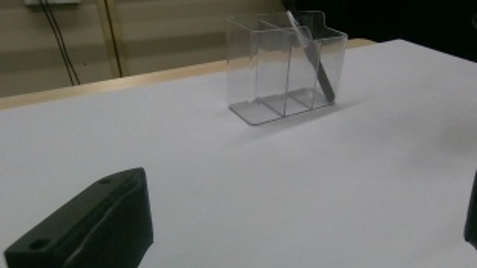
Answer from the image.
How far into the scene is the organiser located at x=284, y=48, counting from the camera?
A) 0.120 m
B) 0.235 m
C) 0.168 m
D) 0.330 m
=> D) 0.330 m
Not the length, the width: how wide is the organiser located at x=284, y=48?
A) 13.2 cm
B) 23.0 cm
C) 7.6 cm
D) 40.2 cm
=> A) 13.2 cm
